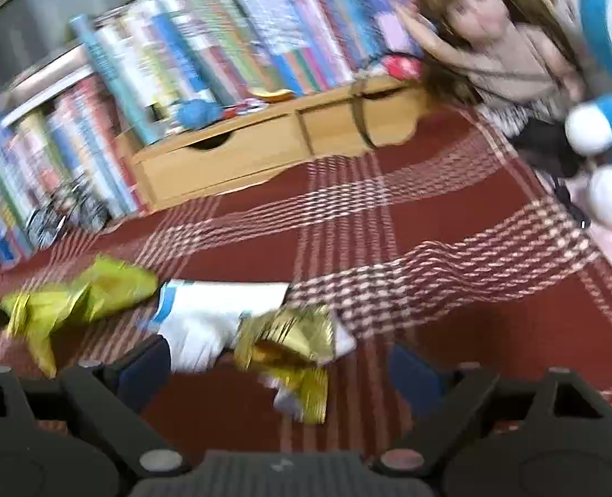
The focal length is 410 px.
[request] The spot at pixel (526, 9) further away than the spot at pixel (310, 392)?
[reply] yes
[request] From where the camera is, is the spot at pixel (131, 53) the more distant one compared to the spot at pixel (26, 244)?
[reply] no
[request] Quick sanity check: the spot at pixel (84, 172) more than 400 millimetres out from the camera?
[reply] yes
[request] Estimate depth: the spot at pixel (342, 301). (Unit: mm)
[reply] Around 293 millimetres.
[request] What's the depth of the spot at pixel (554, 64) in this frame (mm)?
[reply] Close to 354 millimetres.
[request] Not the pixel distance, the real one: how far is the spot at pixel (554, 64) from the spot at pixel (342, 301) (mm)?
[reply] Around 341 millimetres.
